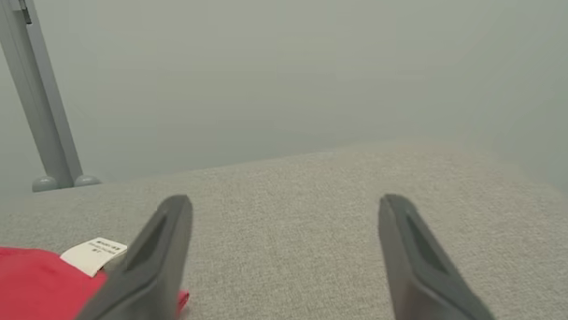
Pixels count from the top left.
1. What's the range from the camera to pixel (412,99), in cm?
It's about 71.9 centimetres away.
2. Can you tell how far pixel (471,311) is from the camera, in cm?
Its depth is about 7.3 centimetres.
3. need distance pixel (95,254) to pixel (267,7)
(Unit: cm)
Straight line: 45.0 centimetres.
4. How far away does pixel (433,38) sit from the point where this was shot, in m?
Depth: 0.682 metres.
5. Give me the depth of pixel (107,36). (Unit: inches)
Around 24.2 inches.
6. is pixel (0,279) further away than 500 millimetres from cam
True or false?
False.
